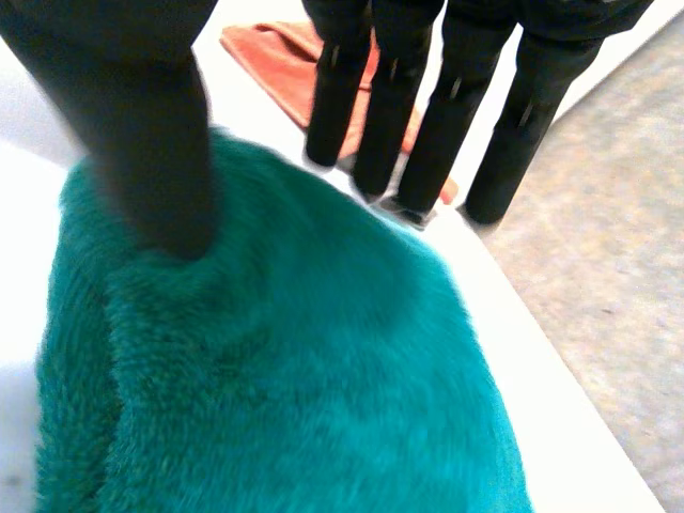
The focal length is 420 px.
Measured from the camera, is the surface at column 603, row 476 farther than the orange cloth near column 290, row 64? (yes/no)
no
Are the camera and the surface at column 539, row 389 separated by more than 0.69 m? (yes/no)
no
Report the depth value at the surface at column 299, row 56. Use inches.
23.6 in
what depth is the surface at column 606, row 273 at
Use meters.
0.661 m
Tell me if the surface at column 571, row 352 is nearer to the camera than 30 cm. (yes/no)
no
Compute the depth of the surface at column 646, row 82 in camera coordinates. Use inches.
28.4 in
